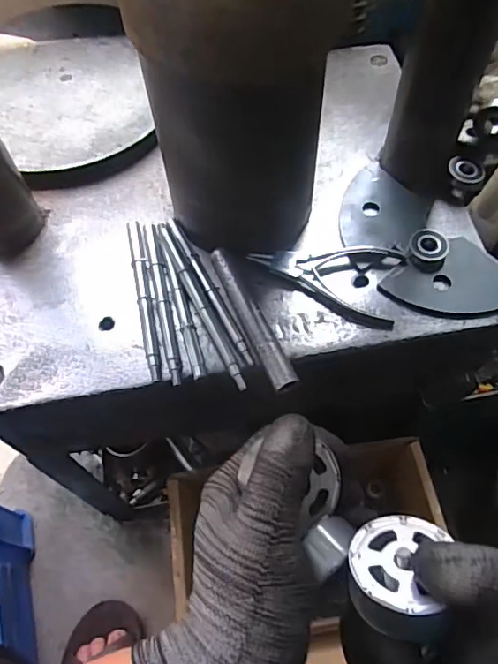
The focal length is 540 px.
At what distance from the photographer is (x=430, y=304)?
458mm

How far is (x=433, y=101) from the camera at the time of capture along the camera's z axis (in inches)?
17.99

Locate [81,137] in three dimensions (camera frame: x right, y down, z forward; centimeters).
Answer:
(-16.9, -19.6, 54.8)

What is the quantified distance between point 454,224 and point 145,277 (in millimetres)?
289

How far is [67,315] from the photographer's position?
473 millimetres

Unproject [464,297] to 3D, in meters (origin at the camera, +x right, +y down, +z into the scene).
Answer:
(0.184, -0.030, 0.456)

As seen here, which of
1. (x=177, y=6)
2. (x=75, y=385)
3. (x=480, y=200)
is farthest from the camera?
(x=480, y=200)

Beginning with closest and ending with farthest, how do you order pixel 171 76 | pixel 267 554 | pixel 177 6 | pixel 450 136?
pixel 267 554
pixel 177 6
pixel 171 76
pixel 450 136

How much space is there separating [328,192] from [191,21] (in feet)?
0.829

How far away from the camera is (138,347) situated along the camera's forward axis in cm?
45.1

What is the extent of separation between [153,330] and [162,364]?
0.031m

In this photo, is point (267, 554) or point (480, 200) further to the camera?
point (480, 200)

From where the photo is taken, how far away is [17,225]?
1.606ft

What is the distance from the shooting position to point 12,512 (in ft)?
2.606

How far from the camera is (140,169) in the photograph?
0.554 meters

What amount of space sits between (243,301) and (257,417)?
15.85 inches

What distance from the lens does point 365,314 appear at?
45.9 cm

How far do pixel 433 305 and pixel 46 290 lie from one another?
1.122ft

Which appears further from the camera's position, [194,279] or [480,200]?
[480,200]

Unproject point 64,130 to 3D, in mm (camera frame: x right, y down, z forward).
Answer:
(-188, -206, 556)

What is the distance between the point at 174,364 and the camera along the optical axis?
43.5 centimetres

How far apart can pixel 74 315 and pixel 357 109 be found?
0.368 m

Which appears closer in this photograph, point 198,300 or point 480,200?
point 198,300
